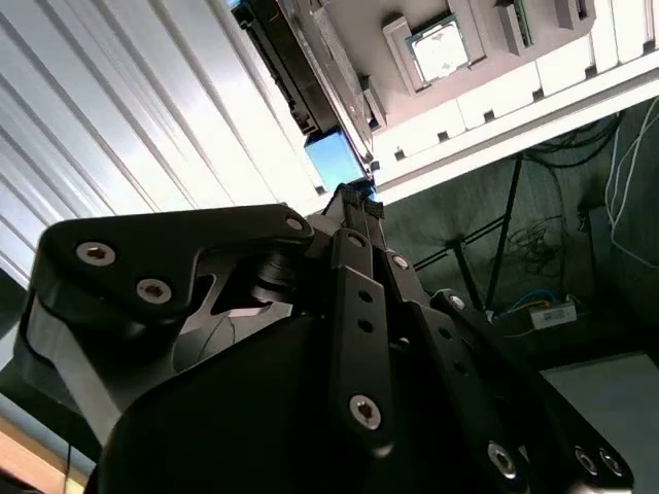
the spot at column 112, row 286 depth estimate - 6.9 centimetres
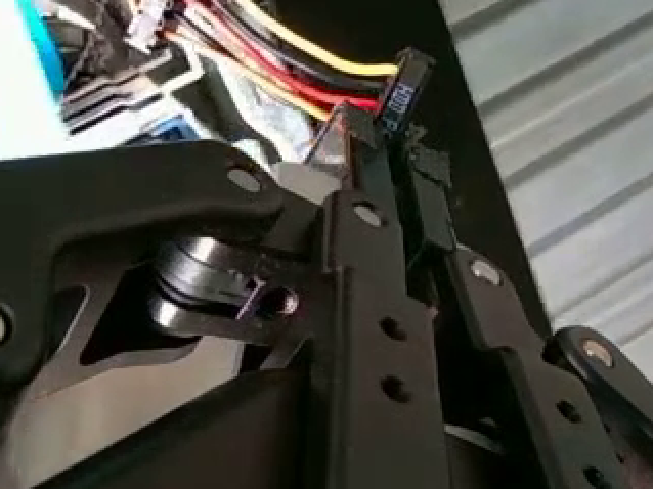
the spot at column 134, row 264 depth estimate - 10.1 centimetres
